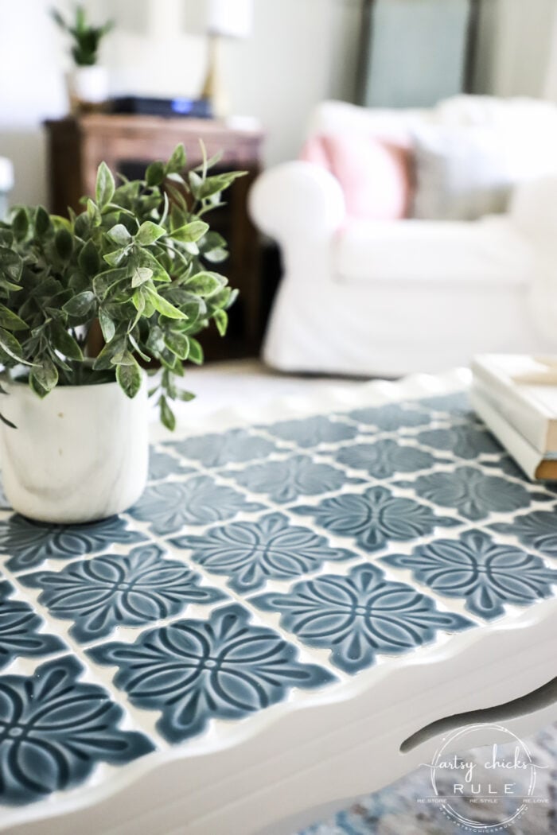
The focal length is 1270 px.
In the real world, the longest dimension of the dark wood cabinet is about 0.81 metres.
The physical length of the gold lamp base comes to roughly 0.27 metres.
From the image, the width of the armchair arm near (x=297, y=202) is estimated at 0.29 metres.
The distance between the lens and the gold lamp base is 4.09 metres.
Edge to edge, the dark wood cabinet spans 0.58 metres.
